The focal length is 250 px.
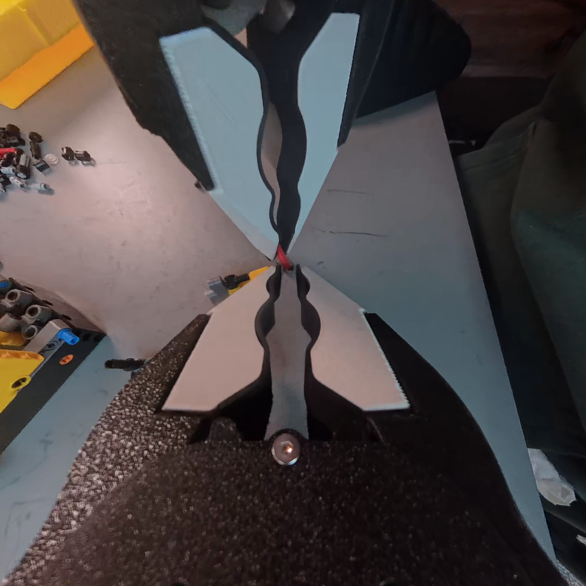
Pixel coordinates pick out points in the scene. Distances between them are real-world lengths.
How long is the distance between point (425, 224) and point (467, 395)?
120 millimetres

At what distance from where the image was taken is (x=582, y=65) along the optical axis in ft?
0.496

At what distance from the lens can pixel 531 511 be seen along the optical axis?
13.2 cm

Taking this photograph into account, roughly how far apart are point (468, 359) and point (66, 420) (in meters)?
0.247

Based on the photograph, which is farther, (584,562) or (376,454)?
(584,562)

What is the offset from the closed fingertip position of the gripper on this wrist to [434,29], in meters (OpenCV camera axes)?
(0.128, -0.224, 0.070)

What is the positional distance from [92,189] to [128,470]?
0.733 ft

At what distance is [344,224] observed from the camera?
0.187 m

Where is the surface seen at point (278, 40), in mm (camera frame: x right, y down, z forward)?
(-5, -85, 83)

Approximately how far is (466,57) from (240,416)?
0.343 m

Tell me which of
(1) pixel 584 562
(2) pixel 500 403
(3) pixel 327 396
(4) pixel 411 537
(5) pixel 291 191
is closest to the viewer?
(4) pixel 411 537

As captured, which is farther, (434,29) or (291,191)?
(434,29)

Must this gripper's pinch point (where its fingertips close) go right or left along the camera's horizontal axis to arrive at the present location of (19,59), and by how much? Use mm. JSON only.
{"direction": "left", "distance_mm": 216}

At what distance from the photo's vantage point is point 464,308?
0.546 feet

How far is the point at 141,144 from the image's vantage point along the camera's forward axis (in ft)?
0.685

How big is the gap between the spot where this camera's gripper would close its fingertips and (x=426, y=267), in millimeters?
98

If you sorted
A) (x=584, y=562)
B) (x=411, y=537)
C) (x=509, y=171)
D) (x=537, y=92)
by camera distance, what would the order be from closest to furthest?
1. (x=411, y=537)
2. (x=509, y=171)
3. (x=584, y=562)
4. (x=537, y=92)

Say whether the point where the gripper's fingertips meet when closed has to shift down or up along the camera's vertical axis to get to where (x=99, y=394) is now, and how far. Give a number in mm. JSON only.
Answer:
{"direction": "down", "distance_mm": 76}

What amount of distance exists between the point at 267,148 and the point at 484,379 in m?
0.186

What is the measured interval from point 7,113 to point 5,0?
0.079 meters

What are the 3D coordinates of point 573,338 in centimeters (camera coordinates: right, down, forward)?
(13.3, 2.2, 11.7)

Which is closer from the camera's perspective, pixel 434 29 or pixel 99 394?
pixel 99 394

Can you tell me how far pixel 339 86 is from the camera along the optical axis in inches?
3.57

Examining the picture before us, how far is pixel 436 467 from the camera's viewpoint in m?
0.053

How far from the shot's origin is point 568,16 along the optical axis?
1.376 meters

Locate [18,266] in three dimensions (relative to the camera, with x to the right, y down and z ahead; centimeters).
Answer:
(-19.4, -1.8, 17.4)

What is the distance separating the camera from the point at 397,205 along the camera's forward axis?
0.629ft
